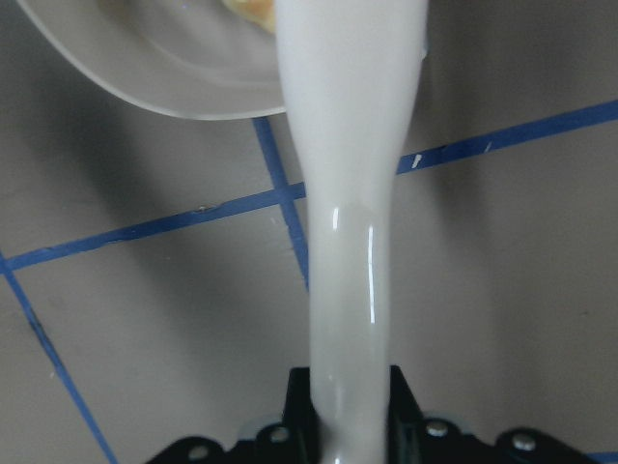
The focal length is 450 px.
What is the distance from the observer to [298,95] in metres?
0.126

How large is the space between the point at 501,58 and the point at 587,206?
0.315 ft

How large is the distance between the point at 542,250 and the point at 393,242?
0.087 metres

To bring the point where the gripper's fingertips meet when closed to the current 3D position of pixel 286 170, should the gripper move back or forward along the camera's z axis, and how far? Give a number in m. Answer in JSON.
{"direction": "forward", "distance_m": 0.116}

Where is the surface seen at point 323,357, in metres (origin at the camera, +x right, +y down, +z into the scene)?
(0.004, 0.036, 0.131)

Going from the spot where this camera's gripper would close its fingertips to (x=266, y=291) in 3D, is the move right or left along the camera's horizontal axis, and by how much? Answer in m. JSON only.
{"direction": "left", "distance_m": 0.043}

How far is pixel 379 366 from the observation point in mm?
131

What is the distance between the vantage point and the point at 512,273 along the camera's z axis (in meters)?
0.273

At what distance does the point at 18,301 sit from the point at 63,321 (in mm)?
40

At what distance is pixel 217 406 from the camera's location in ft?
1.196

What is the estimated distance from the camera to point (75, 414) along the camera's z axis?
40.2 cm

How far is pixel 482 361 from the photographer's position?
0.301m

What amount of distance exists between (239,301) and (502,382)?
189 mm

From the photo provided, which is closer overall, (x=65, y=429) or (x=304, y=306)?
(x=304, y=306)

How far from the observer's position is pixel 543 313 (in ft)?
0.916

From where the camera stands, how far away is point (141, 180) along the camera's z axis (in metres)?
0.298

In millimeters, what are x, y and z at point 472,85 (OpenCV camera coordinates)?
(86, -79, 238)

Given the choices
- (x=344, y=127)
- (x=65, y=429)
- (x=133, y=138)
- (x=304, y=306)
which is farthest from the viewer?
(x=65, y=429)

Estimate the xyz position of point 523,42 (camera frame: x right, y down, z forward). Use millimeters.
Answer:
(108, -97, 226)

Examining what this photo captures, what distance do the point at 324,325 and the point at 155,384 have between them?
288mm

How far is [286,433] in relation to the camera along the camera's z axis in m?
0.113

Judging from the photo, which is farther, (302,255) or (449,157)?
(302,255)

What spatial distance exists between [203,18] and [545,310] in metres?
0.267

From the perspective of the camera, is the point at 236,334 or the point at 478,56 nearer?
the point at 478,56

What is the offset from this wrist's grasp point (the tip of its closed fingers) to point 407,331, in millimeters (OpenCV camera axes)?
(53, 8, 143)

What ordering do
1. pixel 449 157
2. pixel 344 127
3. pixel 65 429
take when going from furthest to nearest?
1. pixel 65 429
2. pixel 449 157
3. pixel 344 127

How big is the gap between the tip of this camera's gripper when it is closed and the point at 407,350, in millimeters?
160
